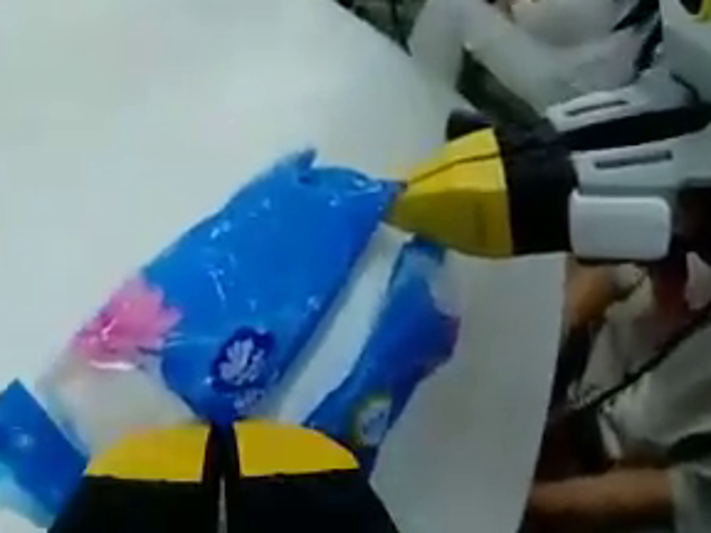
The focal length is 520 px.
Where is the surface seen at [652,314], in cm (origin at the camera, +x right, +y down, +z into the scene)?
(42.8, 8.2, 65.4)

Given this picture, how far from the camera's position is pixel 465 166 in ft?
0.55

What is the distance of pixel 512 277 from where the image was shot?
372mm

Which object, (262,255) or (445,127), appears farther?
(445,127)

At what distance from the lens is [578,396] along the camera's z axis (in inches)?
26.38

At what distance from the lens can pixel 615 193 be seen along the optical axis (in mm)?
136

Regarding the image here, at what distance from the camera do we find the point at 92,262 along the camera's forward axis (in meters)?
0.20

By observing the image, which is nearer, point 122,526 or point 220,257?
point 122,526

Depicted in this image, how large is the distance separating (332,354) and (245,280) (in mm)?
31

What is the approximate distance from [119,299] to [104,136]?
5.92 inches

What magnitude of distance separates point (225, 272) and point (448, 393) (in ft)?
0.61

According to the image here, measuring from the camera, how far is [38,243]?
0.635 ft

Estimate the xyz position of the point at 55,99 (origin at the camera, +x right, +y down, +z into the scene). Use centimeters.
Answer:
(-15.5, -8.6, 23.0)

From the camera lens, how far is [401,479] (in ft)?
0.80

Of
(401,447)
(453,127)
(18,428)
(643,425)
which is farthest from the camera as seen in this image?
(643,425)

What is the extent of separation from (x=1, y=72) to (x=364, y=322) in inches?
9.16

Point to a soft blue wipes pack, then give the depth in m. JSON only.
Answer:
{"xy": [267, 280], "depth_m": 0.140}

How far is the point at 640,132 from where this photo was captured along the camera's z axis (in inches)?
6.51
